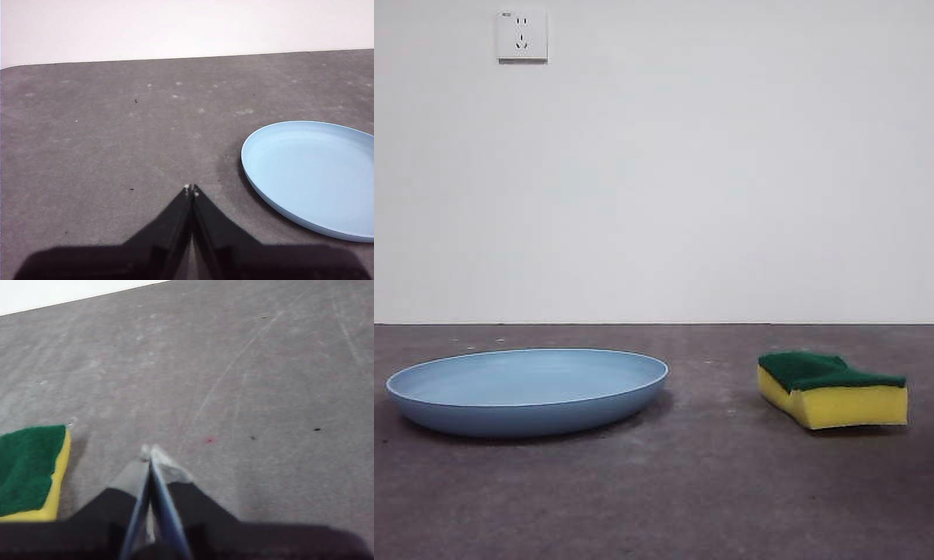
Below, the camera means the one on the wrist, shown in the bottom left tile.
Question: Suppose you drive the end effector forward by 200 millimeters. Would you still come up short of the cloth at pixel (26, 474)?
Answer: No

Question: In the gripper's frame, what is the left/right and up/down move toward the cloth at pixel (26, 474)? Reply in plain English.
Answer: 101 millimeters to the left and 91 millimeters down, then it's aligned.

